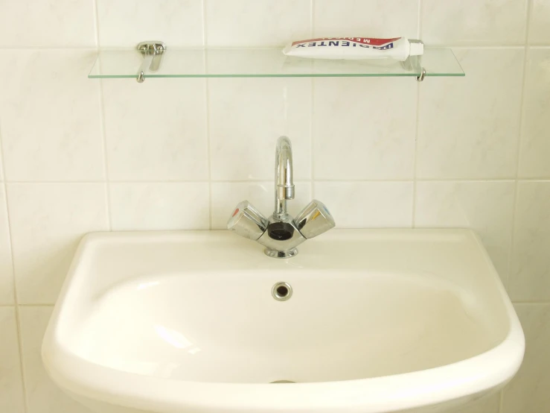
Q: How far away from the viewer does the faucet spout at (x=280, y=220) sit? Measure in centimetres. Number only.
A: 145.2
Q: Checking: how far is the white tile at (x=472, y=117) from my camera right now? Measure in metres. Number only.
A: 1.500
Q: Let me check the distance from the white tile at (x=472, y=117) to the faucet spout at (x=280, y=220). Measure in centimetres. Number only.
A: 31.9
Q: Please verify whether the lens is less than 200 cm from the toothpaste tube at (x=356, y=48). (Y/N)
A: Y
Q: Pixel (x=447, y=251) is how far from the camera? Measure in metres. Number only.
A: 1.491
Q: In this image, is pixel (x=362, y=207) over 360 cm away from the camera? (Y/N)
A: N
